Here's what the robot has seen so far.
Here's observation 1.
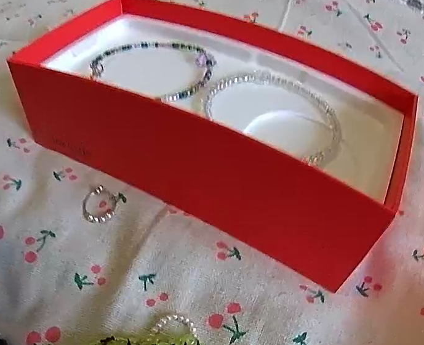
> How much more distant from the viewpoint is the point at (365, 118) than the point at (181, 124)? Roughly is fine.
4 cm
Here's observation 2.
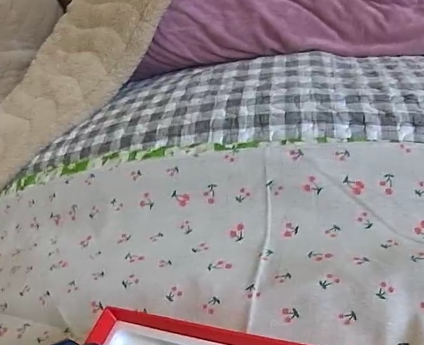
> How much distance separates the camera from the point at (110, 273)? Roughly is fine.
30 cm
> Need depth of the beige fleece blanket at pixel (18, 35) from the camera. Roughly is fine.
72 cm
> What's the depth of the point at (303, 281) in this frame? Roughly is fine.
25 cm
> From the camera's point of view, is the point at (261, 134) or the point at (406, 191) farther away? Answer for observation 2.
the point at (261, 134)
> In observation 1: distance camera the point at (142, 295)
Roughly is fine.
14 cm
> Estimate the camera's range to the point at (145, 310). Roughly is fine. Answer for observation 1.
14 cm
